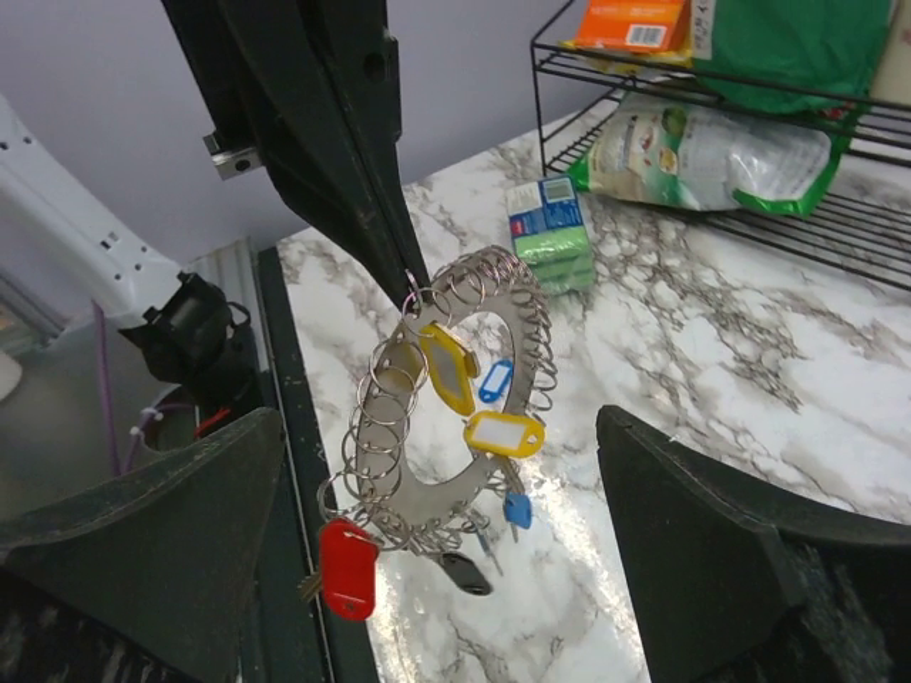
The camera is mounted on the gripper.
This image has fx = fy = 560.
**Relative position in the image: is the red key @ x=349, y=554 right or left of the green sponge pack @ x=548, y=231?**
left

**Does the yellow key @ x=504, y=434 lie closer to the camera than the blue key tag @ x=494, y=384, or farther from it?**
closer

**When the yellow key @ x=504, y=434 is the comparison point, does the green sponge pack sit closer to the camera or farther from it?**
farther

**With an aperture of 0.01 metres, is the gripper too narrow for the red key @ x=349, y=554?**
yes

**Taking the red key @ x=349, y=554 as the reference point, is the yellow key @ x=504, y=434 to the right or to the left in the picture?**
right

